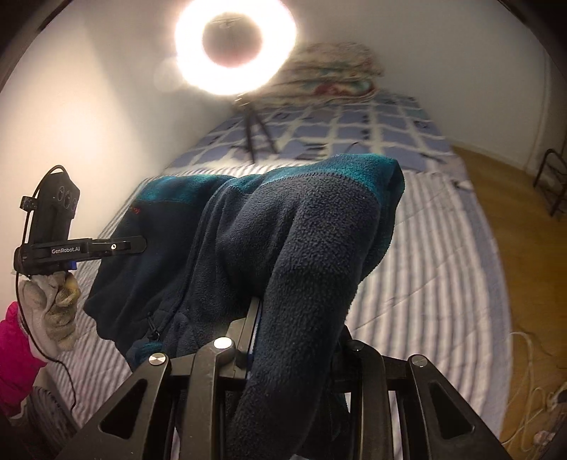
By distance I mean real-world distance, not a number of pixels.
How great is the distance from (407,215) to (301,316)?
0.349 metres

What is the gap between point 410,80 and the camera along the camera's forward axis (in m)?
0.965

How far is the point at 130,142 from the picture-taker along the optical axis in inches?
22.24

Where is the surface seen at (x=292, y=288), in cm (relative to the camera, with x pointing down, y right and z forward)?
(1.5, 0.3, 7.3)

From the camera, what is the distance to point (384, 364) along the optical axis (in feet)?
0.222

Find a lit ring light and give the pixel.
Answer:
(236, 46)

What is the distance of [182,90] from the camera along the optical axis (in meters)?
0.706

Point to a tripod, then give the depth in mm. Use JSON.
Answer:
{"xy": [249, 131], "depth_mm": 494}

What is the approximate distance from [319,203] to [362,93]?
39.45 inches

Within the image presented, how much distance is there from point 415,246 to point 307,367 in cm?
30.4

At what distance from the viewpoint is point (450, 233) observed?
290 mm

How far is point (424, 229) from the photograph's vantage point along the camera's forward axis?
0.311 m

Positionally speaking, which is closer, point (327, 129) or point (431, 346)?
point (431, 346)

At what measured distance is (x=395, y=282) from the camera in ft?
0.874

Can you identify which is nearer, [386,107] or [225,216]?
[225,216]

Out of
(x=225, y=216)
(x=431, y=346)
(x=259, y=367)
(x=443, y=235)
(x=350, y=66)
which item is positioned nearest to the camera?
(x=259, y=367)

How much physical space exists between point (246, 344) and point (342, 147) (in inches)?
23.04

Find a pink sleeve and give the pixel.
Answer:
(16, 357)

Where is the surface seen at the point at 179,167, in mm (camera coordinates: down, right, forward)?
(-266, -363, 658)

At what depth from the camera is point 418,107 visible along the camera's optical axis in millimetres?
783
